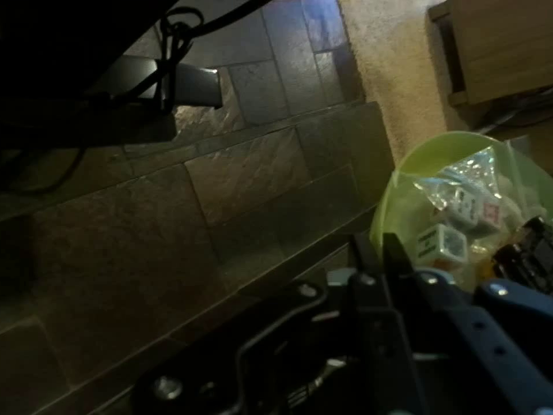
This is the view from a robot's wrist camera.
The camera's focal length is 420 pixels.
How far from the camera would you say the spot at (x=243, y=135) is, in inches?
40.8 inches
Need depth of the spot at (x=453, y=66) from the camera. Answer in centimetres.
167.9 centimetres
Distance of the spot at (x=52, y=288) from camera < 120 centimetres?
Yes
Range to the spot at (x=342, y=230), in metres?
1.040 metres
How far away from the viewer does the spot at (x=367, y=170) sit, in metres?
1.150 metres
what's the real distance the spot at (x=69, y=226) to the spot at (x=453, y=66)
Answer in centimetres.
156.1 centimetres
